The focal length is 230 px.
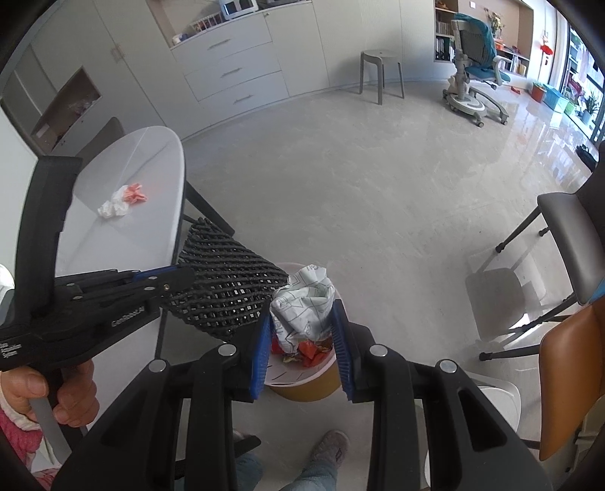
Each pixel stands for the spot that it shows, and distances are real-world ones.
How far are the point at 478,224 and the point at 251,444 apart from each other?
1.47 m

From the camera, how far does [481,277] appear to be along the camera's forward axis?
0.85 metres

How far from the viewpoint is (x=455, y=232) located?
0.98 metres

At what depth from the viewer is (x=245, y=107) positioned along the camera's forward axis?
6.003 feet

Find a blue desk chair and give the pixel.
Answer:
(476, 72)

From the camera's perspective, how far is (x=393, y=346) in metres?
0.82

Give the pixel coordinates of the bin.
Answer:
(302, 372)

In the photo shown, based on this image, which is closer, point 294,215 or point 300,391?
point 300,391

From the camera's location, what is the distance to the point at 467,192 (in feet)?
3.50

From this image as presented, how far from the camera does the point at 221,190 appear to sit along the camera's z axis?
1438mm

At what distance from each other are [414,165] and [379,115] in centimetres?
61.0

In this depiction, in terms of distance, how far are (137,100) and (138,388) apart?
2411 millimetres

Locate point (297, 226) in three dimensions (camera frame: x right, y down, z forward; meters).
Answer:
(-0.020, -0.115, 1.178)

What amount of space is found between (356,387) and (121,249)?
407 mm

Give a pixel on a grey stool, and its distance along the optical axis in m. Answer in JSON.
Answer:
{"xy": [379, 69], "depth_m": 1.351}

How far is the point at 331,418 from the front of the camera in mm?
729

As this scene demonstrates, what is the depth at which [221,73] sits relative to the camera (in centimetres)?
147.8

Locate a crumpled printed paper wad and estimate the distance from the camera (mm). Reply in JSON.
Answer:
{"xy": [304, 306], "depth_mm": 105}

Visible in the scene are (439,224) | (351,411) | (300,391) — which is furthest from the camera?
(439,224)

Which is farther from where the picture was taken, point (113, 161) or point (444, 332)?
point (444, 332)

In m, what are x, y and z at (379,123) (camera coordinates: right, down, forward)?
(0.568, -0.923, 1.471)
